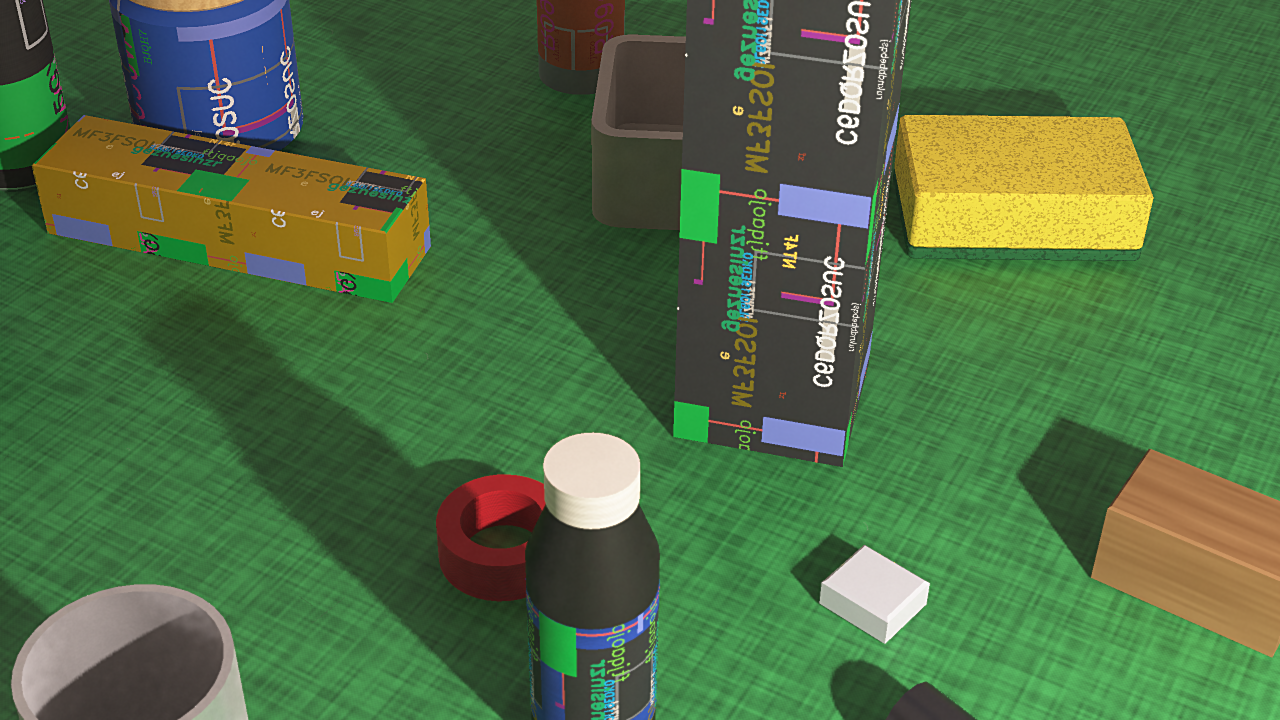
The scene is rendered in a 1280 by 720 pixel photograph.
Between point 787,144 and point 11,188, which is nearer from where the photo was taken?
point 787,144

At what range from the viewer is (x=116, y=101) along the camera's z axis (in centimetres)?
96.9

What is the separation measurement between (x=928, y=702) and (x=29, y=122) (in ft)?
1.71

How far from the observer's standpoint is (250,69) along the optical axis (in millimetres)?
884

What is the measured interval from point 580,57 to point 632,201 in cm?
12.7

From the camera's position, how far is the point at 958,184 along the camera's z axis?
0.85 metres

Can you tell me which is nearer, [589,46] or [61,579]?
[61,579]

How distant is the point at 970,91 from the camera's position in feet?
3.24

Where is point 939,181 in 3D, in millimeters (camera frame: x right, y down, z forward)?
(140, -83, 852)

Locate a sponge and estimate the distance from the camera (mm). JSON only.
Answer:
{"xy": [1020, 188], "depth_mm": 848}

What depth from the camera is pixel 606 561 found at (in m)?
0.57

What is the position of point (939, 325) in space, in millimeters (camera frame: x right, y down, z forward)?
(136, -16, 828)

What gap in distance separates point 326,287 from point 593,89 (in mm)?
214

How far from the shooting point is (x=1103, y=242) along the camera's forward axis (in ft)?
2.82

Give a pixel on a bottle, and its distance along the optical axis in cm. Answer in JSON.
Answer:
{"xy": [592, 587], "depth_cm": 57.2}

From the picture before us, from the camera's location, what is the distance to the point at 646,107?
37.24 inches

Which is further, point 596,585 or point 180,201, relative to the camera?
point 180,201

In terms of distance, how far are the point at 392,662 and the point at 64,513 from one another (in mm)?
158

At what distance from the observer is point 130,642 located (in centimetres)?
59.1
